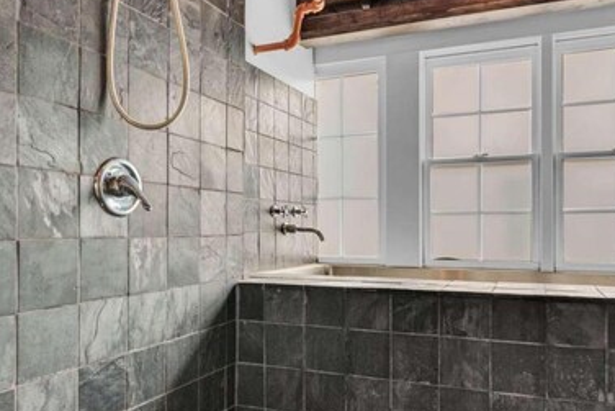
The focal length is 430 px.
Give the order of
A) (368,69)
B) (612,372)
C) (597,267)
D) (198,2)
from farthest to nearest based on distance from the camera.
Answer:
1. (368,69)
2. (597,267)
3. (198,2)
4. (612,372)

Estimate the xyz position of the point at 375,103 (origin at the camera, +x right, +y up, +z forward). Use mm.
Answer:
(440, 636, 2687)

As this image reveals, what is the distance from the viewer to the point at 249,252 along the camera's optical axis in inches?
79.9

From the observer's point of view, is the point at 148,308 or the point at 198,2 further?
the point at 198,2

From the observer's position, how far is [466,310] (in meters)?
1.45

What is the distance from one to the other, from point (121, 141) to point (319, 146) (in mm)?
1556

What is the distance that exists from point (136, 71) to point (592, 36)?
2245mm

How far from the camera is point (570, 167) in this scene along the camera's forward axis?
2.24 m

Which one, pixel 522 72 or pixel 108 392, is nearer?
pixel 108 392

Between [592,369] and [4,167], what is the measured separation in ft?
5.81

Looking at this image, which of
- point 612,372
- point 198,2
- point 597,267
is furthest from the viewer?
point 597,267

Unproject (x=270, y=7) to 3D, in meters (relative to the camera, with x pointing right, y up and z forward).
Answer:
(-0.18, 1.05, 2.32)

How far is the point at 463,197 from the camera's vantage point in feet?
8.11

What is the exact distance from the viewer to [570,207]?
2222mm

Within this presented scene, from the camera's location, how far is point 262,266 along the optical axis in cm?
213

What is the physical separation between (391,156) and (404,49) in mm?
643

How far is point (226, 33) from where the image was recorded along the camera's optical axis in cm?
195

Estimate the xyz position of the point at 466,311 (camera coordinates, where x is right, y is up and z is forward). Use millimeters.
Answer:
(567, -376, 1454)

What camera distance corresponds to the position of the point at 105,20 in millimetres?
1390

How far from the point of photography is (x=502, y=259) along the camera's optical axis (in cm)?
235

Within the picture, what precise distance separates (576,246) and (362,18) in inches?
68.7

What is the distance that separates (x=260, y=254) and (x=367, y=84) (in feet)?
4.34

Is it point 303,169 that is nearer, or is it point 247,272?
point 247,272
